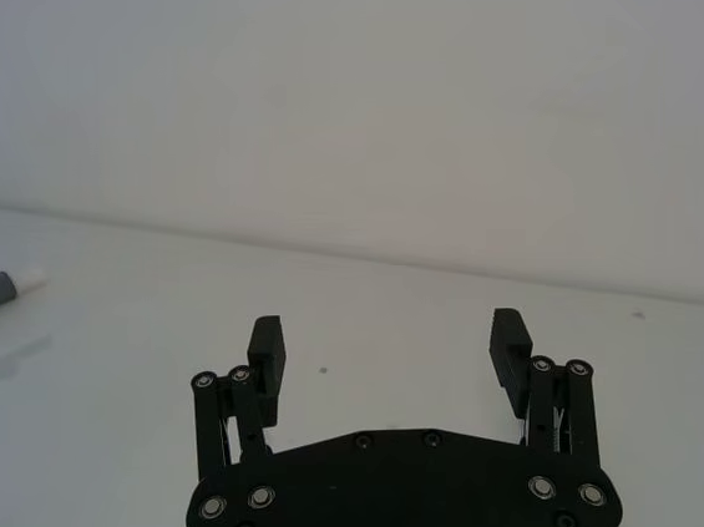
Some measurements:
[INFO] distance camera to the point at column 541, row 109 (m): 0.369
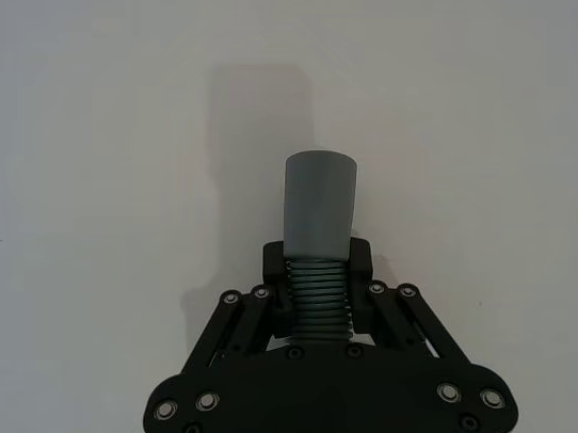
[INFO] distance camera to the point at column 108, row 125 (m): 0.197
